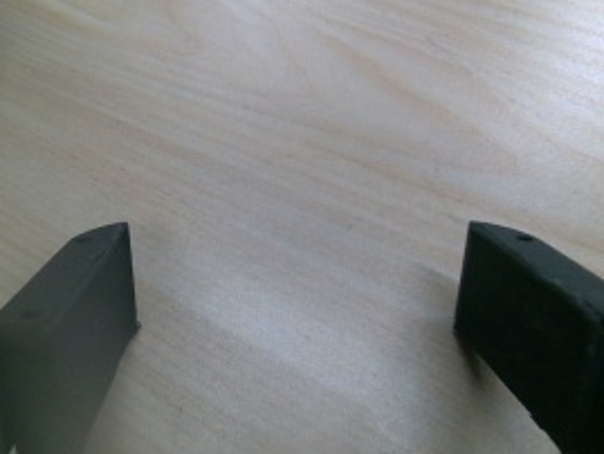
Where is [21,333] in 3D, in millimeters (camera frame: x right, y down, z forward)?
(-35, 13, 57)

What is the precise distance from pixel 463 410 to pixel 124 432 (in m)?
0.070

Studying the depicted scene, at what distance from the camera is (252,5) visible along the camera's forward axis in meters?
0.161

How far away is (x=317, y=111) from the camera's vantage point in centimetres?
14.1

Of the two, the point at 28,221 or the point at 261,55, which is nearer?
the point at 28,221

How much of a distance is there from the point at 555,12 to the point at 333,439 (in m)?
0.155

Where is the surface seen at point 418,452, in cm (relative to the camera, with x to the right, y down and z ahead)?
(2.3, 4.5, 10.1)

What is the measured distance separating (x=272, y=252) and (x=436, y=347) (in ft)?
0.140

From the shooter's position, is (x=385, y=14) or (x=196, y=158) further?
(x=385, y=14)

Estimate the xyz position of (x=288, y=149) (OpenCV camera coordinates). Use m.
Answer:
(-0.004, -0.021, 0.134)

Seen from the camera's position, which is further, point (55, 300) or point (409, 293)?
point (409, 293)

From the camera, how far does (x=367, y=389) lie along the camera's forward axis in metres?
0.105

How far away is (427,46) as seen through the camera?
15.6 cm

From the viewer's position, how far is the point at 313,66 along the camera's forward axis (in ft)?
0.490

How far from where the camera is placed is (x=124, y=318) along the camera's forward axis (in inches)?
3.67

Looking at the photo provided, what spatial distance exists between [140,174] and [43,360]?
7.6 centimetres

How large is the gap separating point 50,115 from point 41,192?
0.085ft

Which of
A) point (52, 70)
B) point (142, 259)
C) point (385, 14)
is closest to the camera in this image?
point (142, 259)

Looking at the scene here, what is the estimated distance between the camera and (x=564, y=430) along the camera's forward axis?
2.88 inches

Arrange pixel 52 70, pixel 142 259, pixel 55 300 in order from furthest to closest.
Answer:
pixel 52 70 > pixel 142 259 > pixel 55 300

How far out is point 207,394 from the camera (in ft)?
0.332

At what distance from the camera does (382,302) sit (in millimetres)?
115

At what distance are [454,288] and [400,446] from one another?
0.038m
